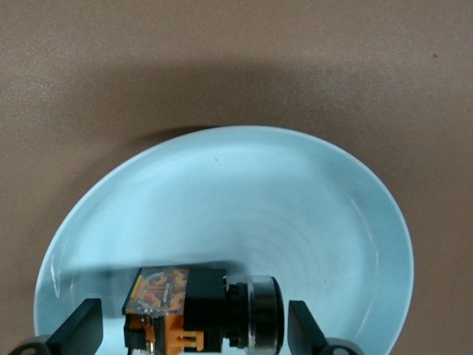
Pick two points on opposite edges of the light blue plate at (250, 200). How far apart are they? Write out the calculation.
Actual size: about 17.2 cm
Opposite edges: (44, 258), (412, 258)
Apparent size = 412 - 44 = 368 px
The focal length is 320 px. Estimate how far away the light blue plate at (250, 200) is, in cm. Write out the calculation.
Distance = focal length * actual size / apparent size = 320 * 17.2 / 368 = 15.0 cm
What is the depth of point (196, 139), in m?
0.125
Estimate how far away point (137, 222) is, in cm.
14.2
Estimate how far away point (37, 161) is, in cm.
13.4
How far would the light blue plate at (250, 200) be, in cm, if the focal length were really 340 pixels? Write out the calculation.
Distance = focal length * actual size / apparent size = 340 * 17.2 / 368 = 15.9 cm
